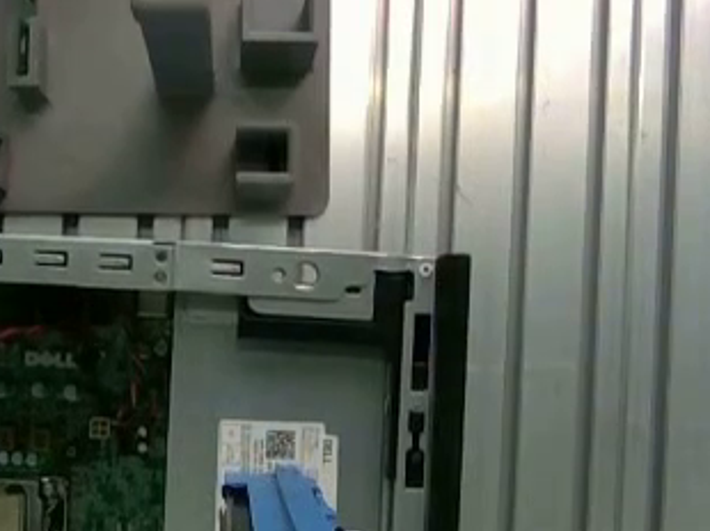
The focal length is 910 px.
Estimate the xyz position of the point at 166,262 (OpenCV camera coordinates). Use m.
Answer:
(-0.064, -0.001, 0.302)

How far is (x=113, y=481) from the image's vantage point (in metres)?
0.438

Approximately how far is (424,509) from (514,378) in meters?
0.193

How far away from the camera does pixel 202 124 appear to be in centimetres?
47.5

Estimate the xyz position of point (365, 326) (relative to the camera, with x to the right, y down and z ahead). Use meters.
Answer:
(0.003, 0.021, 0.320)

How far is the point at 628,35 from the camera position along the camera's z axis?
520mm

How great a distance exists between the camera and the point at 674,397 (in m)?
0.503

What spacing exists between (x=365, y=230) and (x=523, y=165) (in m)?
0.092

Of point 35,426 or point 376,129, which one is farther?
point 376,129

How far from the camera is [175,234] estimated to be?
472mm

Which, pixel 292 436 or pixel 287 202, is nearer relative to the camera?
pixel 292 436

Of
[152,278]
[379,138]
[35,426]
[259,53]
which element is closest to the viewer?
[152,278]

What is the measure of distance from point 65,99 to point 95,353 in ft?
0.440

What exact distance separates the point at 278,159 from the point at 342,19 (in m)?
0.096

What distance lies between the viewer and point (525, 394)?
49.1cm

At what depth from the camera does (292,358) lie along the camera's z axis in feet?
1.049

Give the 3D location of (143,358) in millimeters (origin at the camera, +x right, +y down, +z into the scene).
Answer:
(-107, 47, 446)

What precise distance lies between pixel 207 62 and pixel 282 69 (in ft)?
0.220

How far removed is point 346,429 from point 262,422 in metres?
0.030

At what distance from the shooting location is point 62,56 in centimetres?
46.6

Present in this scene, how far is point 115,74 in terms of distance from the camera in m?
0.469

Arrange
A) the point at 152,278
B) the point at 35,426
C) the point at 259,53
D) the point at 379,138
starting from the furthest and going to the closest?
1. the point at 379,138
2. the point at 259,53
3. the point at 35,426
4. the point at 152,278

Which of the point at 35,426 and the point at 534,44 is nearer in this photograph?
the point at 35,426
